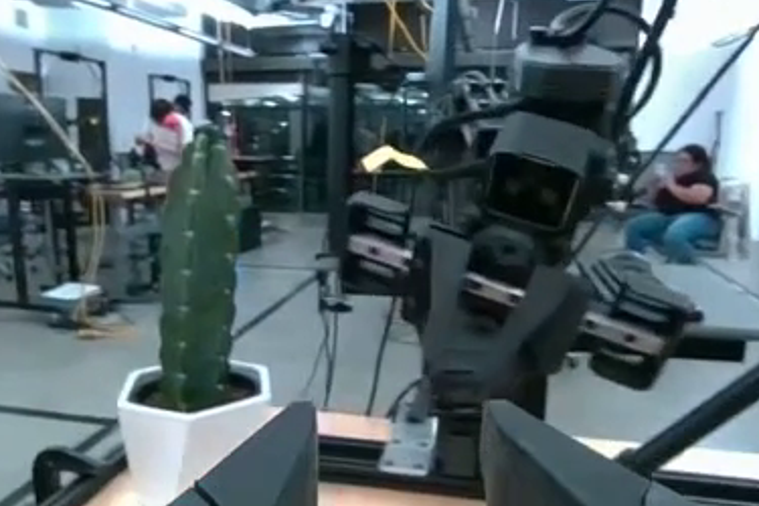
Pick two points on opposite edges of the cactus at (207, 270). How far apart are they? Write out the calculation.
Physical size: about 6.7 cm
Edge pixels: (160, 268), (235, 272)
Size in the image = sqrt((235 - 160)^2 + (272 - 268)^2) = 75 px
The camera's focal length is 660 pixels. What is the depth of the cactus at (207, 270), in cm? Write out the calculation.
Depth = focal length * physical size / size in the image = 660 * 6.7 / 75 = 59.0 cm
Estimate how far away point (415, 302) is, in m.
0.357
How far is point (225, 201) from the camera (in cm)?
56.6
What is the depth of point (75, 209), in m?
5.182
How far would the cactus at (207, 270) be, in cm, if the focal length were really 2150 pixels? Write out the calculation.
Depth = focal length * physical size / size in the image = 2150 * 6.7 / 75 = 192.1 cm
